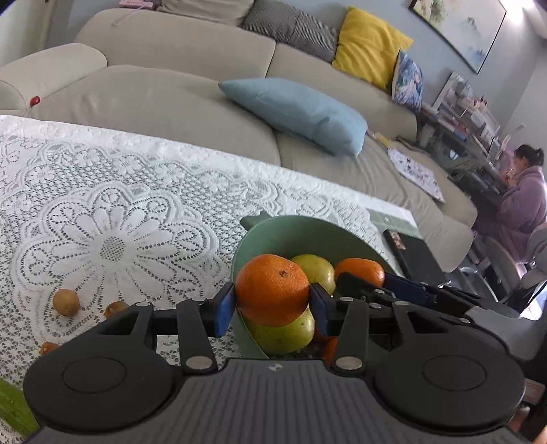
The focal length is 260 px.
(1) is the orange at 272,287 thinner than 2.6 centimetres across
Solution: no
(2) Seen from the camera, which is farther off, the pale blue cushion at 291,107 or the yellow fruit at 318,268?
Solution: pale blue cushion
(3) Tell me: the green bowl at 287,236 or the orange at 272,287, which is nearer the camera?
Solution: orange
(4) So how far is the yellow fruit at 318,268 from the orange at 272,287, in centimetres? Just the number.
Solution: 12.9
